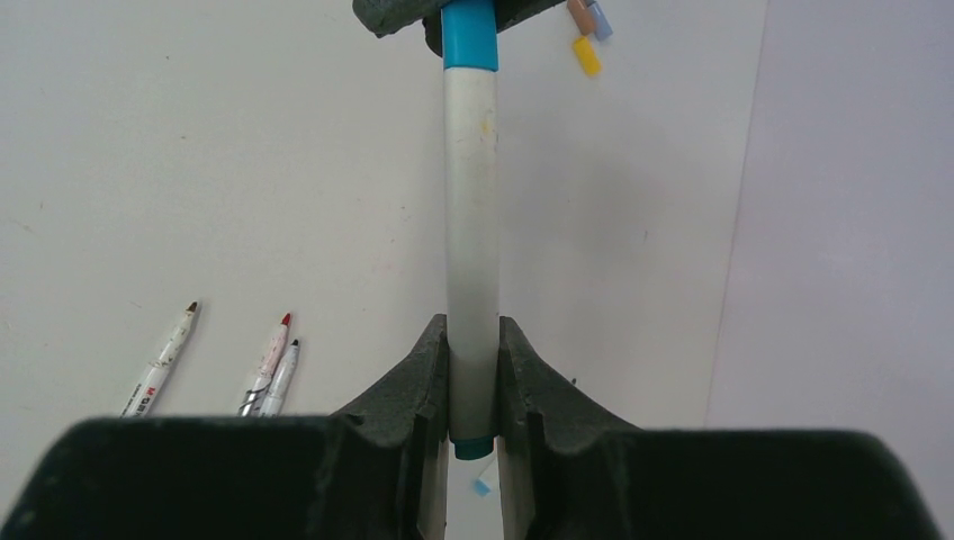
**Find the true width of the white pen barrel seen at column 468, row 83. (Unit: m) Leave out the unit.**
0.012

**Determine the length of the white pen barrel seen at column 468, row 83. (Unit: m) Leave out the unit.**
0.084

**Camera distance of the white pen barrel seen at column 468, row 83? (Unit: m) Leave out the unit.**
0.106

